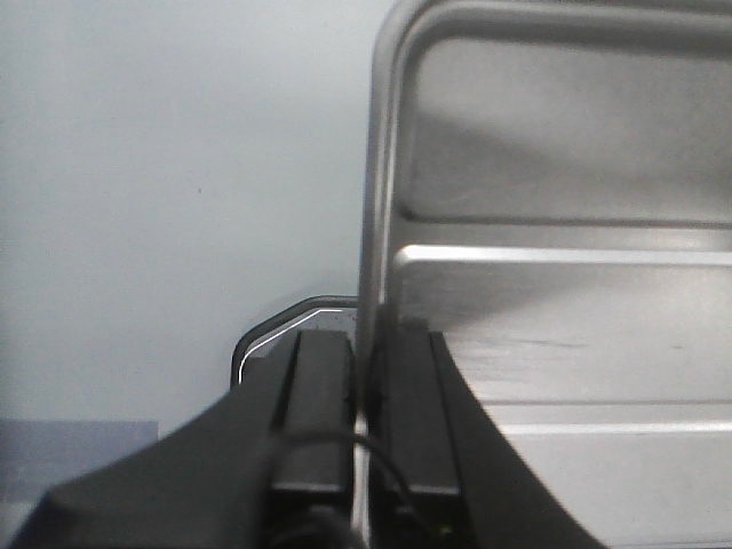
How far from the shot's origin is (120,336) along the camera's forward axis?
0.934 metres

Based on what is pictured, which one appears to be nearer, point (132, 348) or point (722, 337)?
point (722, 337)

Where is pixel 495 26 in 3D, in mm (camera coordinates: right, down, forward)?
(33, -50, 129)

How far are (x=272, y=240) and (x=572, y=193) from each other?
0.810 meters

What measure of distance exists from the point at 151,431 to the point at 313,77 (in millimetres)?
721

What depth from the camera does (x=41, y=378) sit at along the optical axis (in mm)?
1056

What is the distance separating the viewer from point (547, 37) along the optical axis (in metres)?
0.133

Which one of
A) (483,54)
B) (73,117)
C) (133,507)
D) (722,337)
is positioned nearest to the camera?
(133,507)

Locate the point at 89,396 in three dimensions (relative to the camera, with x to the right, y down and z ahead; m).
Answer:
(-0.489, 0.275, 1.064)

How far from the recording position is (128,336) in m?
0.935

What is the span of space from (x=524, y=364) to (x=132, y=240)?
2.851 ft

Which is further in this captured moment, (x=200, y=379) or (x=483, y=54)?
(x=200, y=379)

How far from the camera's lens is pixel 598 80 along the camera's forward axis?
0.456 feet

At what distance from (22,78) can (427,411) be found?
1119 millimetres

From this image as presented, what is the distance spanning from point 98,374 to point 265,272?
0.315m

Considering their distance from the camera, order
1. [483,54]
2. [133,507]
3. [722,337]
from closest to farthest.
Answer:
1. [133,507]
2. [483,54]
3. [722,337]

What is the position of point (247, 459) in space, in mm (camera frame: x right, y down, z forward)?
(-13, 27, 73)

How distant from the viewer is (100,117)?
35.95 inches

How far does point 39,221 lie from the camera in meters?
1.027

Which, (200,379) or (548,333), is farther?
(200,379)

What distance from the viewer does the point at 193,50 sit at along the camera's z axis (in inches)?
35.79

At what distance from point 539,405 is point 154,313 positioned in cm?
85.4

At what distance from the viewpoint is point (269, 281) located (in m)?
0.971
